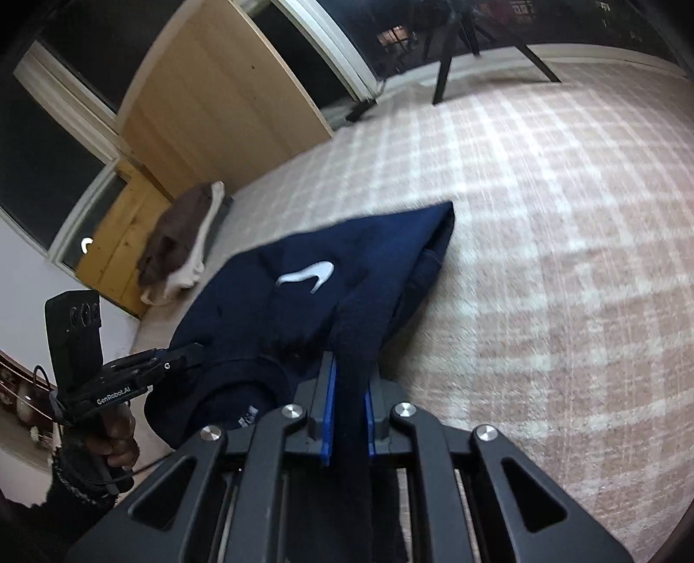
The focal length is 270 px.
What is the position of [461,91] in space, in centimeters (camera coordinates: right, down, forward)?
(17.2, -29.1, 30.3)

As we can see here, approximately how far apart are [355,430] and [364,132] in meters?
0.399

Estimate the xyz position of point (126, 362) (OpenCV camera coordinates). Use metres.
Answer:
(-0.208, 0.075, 0.179)

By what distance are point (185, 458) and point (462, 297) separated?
0.172 metres

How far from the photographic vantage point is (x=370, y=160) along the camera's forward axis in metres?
0.313

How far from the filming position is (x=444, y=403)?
13.9 cm

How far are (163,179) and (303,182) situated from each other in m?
0.552

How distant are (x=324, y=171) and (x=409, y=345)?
11.40 inches

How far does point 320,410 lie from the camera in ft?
0.260

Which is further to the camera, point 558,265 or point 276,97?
point 276,97

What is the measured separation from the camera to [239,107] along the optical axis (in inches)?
16.53

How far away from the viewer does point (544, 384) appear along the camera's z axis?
4.37 inches

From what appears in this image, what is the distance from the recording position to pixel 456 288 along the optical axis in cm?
17.3

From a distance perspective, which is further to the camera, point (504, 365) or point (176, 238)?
point (176, 238)

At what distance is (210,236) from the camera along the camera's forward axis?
49.1 centimetres

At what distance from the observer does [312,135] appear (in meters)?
0.453

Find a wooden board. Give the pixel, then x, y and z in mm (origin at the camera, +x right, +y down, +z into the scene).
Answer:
(217, 108), at (-269, -360, 423)

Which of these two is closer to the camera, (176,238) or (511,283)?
(511,283)
